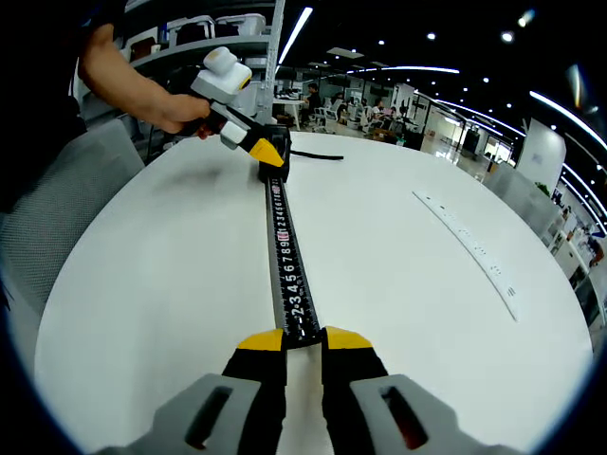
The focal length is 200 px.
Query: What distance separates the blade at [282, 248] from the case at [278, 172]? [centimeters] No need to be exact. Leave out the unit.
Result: 15
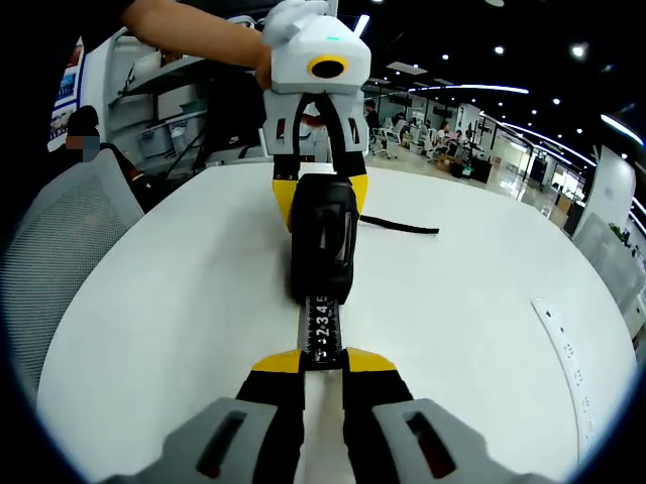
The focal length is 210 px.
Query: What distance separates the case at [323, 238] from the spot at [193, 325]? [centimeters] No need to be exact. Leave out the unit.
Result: 12
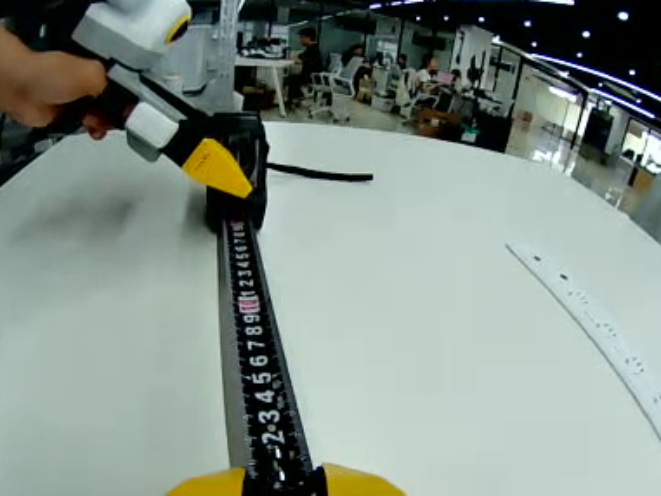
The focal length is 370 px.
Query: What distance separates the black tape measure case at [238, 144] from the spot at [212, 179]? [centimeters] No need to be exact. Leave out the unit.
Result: 3
